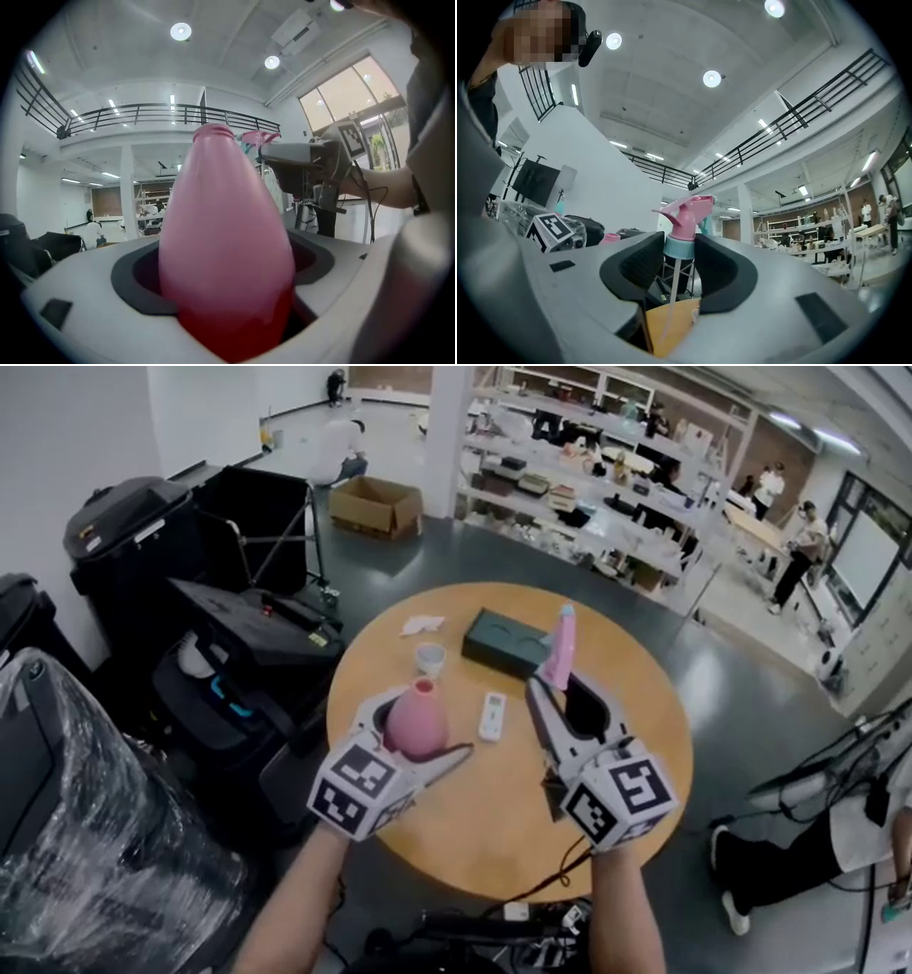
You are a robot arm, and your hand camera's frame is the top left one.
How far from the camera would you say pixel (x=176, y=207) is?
It's about 6.3 cm away.
